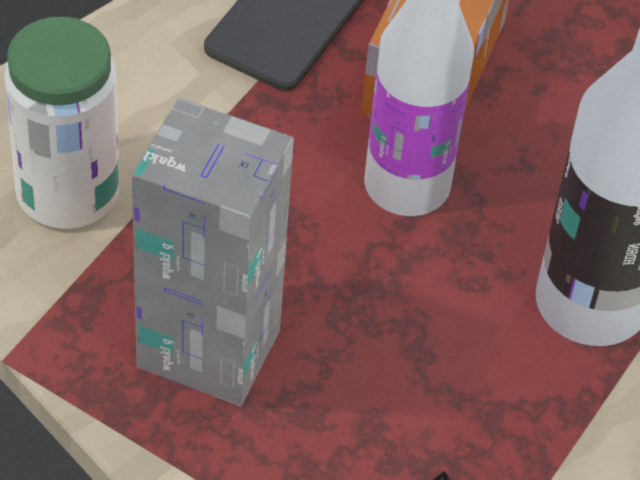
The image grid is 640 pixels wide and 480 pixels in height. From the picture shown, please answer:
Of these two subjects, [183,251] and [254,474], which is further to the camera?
[254,474]

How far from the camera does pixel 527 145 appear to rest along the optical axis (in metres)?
1.479

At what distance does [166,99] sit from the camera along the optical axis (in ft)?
4.878

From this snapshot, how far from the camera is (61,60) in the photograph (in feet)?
4.313

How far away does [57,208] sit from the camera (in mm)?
1390

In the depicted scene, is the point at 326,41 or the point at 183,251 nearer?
the point at 183,251

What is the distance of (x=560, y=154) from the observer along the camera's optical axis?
4.843ft

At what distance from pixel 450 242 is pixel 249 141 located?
25.7 cm

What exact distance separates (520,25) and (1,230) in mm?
414

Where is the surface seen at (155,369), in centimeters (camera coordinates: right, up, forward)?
(-10.5, -8.2, 134.3)

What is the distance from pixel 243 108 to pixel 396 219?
141 millimetres

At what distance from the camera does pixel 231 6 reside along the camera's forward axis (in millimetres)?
1543

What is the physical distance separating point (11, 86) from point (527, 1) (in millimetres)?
429

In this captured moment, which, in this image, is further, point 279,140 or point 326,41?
point 326,41

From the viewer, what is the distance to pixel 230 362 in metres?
1.302

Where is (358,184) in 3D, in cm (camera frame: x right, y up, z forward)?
(2.6, 3.8, 145.0)

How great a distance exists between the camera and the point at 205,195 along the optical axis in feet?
3.888
